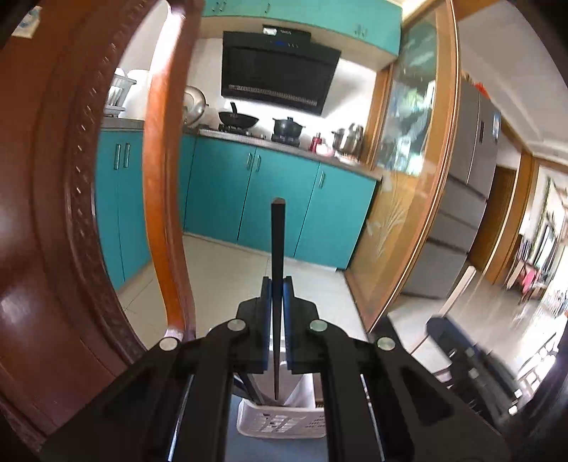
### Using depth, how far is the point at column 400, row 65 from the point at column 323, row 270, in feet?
approximately 5.7 feet

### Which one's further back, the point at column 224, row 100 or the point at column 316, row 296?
the point at column 224, row 100

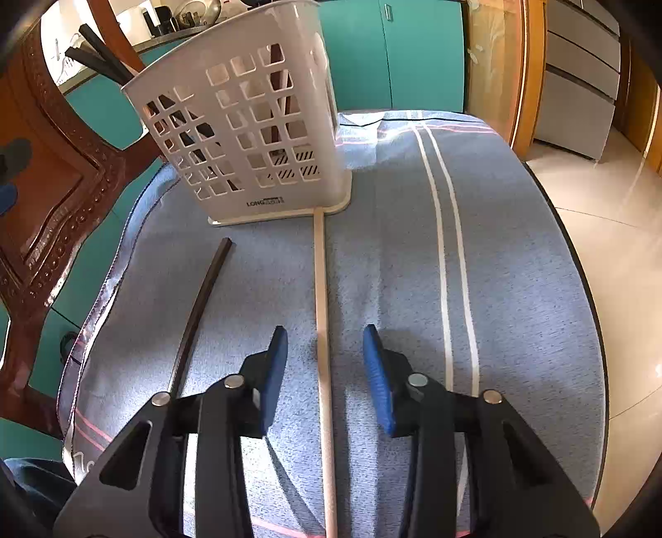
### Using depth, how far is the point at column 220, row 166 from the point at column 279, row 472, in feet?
approximately 0.6 feet

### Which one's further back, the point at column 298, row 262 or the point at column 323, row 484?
the point at column 298, row 262

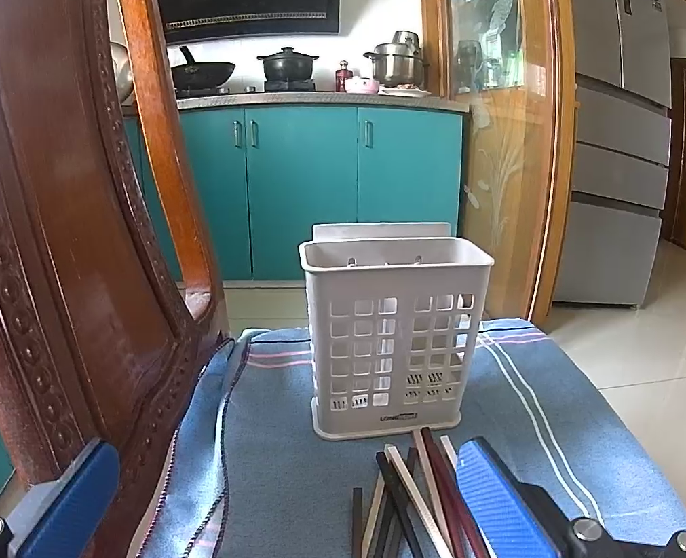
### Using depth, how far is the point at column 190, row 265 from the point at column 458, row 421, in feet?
approximately 0.9 feet

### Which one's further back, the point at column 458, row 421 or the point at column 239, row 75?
the point at column 239, row 75

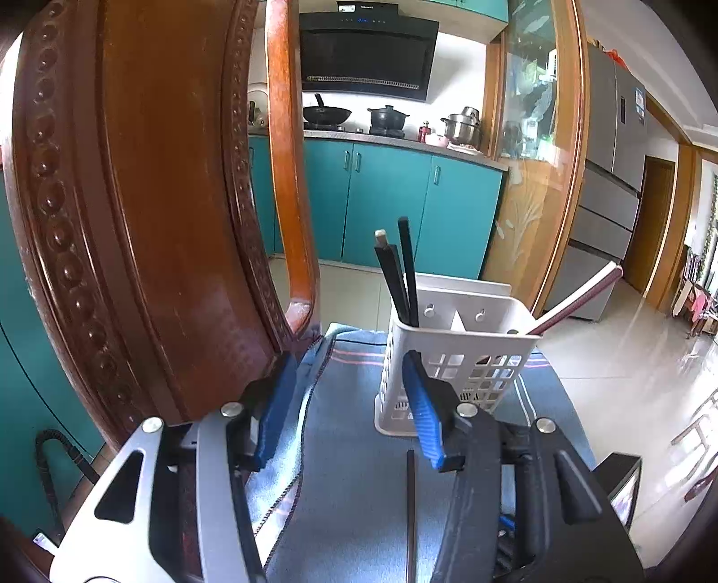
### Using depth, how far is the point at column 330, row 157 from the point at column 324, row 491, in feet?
approximately 4.7 feet

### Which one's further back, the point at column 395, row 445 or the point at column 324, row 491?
the point at column 395, row 445

